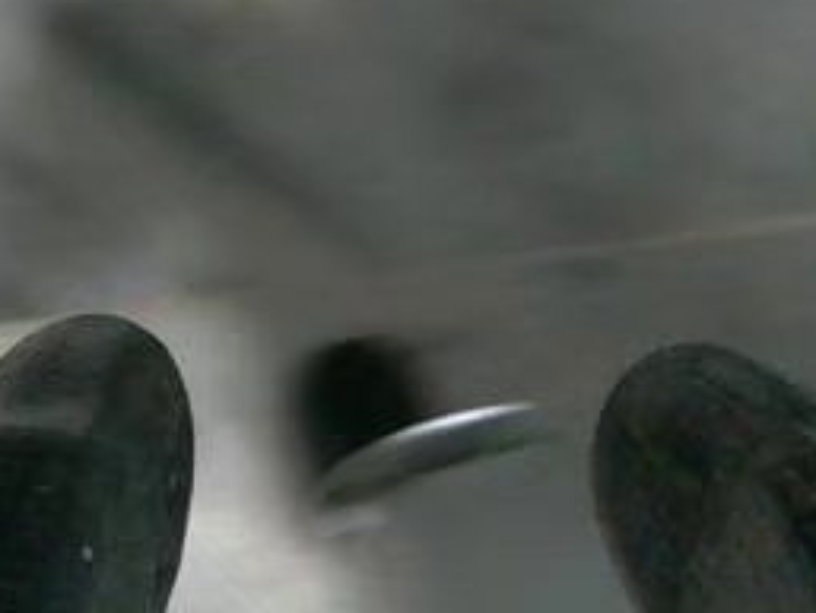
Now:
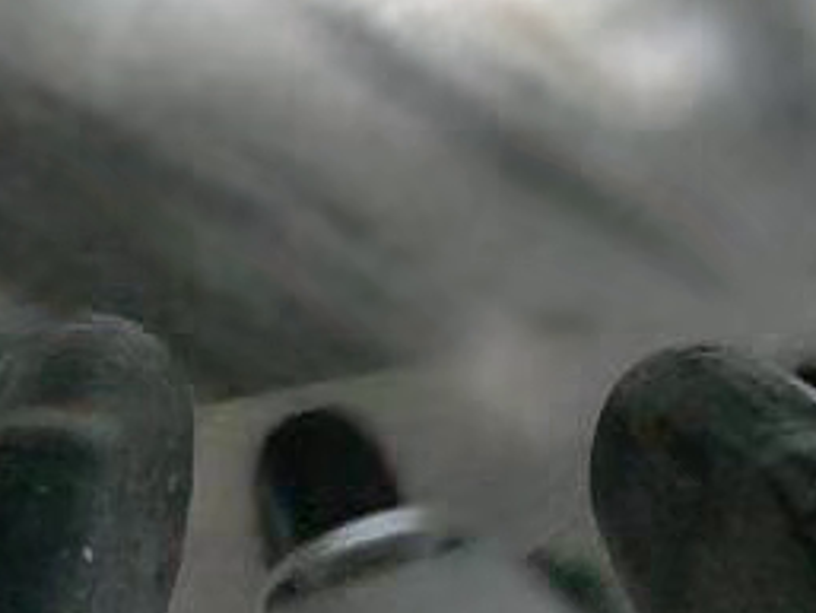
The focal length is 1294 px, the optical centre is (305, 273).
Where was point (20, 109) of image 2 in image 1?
out of view
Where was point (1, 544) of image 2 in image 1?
on the gripper
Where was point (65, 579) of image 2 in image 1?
on the gripper
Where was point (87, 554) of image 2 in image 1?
on the gripper
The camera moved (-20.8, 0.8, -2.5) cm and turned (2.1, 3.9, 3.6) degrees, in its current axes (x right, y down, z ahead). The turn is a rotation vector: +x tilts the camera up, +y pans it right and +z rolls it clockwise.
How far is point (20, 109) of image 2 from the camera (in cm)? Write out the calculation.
Same point in image 1: out of view, so can't triangulate
Depth by eye ≈ 63.4 cm
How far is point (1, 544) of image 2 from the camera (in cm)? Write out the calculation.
Same point in image 1: it moves with the camera, so can't triangulate
Depth by eye ≈ 6.5 cm
